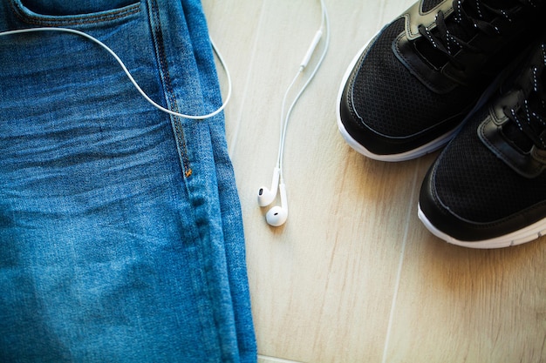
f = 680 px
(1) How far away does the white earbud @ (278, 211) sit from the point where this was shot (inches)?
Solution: 22 inches
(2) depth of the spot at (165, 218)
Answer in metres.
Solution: 0.53 metres
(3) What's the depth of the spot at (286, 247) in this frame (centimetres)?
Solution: 56 centimetres
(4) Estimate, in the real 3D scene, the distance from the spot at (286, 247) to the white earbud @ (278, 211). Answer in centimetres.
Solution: 3 centimetres
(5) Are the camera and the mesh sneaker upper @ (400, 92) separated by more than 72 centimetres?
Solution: No
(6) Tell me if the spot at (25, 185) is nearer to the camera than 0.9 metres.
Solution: Yes
